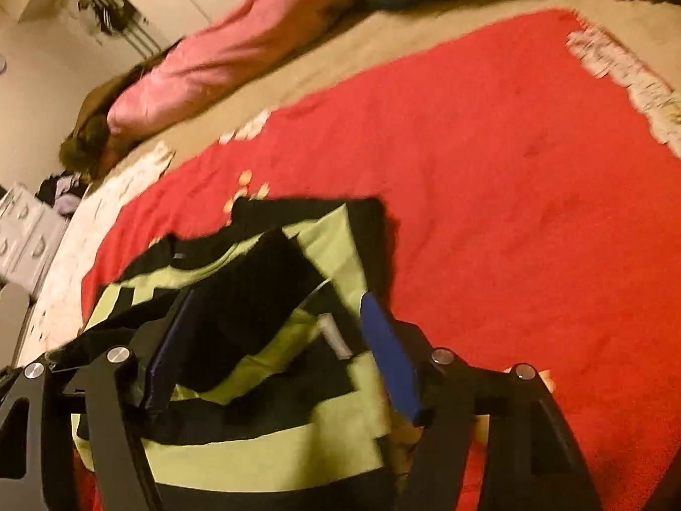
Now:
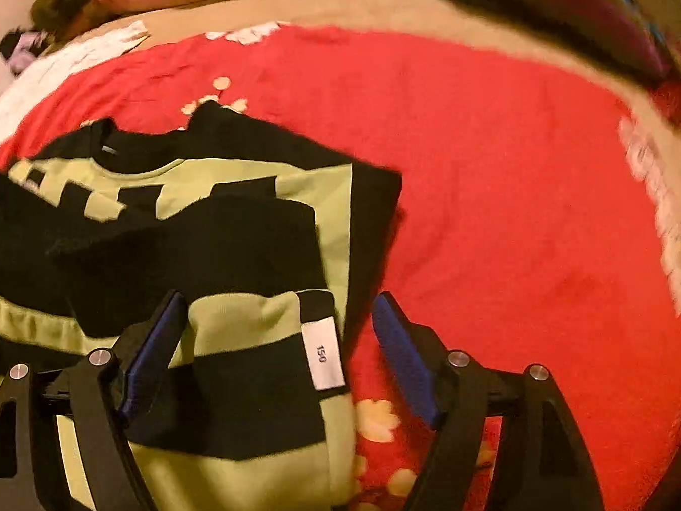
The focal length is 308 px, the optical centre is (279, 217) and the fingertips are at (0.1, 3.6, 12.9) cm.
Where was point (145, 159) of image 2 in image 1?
[208, 253]
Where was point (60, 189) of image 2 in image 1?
[151, 295]
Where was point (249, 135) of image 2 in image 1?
[276, 211]
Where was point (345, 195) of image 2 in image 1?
[345, 227]
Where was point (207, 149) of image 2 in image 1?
[250, 231]
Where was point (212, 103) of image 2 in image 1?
[243, 196]
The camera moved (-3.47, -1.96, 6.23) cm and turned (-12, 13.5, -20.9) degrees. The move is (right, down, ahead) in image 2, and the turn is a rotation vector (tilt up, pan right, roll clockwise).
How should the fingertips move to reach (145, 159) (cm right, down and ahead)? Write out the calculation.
Match in image 1: (208, 253)
Lens distortion: too large to triangulate
Depth by eye: about 23.1 cm
Right of the camera: about -10.9 cm
Down from the camera: about -4.7 cm
Offset = (right, down, depth) - fingertips = (-10.9, -4.7, 23.1) - (0.1, 3.6, 12.9) = (-11.0, -8.3, 10.2) cm
Between the fingers? no
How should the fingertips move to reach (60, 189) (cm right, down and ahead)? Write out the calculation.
Match in image 1: (151, 295)
Lens distortion: too large to triangulate
Depth by eye: about 22.0 cm
Right of the camera: about -19.2 cm
Down from the camera: about -2.4 cm
Offset = (right, down, depth) - fingertips = (-19.2, -2.4, 22.0) - (0.1, 3.6, 12.9) = (-19.3, -6.0, 9.1) cm
Between the fingers? no
